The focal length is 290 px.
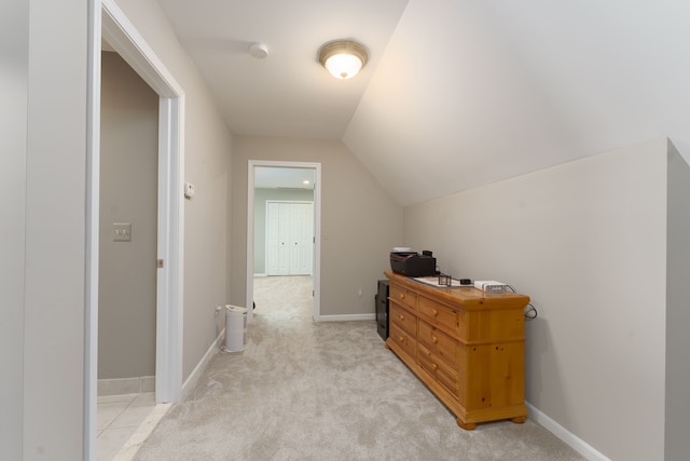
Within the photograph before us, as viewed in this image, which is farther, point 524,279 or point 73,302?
point 524,279

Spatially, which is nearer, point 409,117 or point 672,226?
point 672,226

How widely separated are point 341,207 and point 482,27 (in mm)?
2673

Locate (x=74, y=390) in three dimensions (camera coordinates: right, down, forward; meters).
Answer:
(-0.99, 0.59, 1.07)

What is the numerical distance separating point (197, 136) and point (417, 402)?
2573mm

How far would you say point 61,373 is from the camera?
1002mm

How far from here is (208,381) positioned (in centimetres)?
222

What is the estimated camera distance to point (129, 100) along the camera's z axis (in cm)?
202

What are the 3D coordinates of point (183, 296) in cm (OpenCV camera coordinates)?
(-112, 46, 201)

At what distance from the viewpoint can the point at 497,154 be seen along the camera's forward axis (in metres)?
2.00

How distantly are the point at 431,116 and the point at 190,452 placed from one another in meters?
2.56

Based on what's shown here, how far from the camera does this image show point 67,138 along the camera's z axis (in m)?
1.02

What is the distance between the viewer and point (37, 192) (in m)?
0.90

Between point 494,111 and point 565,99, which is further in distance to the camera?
point 494,111

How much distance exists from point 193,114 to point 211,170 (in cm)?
59

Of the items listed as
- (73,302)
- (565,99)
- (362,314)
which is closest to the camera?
(73,302)

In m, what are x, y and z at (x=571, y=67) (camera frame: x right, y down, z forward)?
(1.00, -0.72, 1.27)

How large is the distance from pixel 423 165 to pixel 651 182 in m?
1.75

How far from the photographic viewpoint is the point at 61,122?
0.99 meters

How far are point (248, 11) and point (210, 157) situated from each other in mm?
1342

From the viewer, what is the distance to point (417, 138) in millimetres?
2547

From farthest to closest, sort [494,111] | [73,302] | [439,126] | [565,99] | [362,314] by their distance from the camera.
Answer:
[362,314]
[439,126]
[494,111]
[565,99]
[73,302]

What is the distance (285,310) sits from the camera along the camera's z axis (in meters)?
4.36
